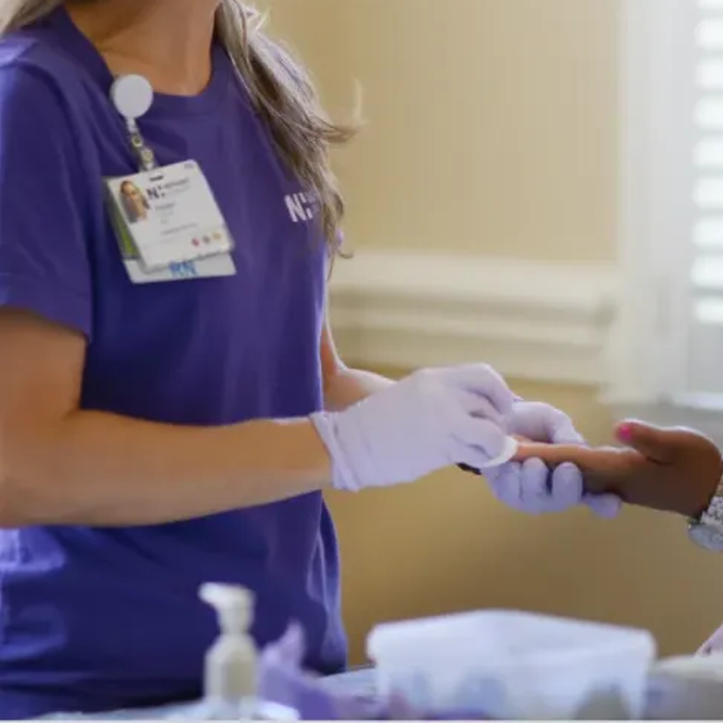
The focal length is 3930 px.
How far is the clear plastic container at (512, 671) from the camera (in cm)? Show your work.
Edges: (368, 657), (655, 657)
True size ≈ 16.6 cm
Apparent size = 655 - 368 = 287 px
Distance from the camera = focal length × true size / apparent size = 3930 × 16.6 / 287 = 227.3 cm
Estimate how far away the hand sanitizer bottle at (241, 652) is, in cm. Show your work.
Edges: (239, 585), (239, 719)
True size ≈ 7.8 cm
Apparent size = 719 - 585 = 134 px
Distance from the camera = focal length × true size / apparent size = 3930 × 7.8 / 134 = 228.8 cm
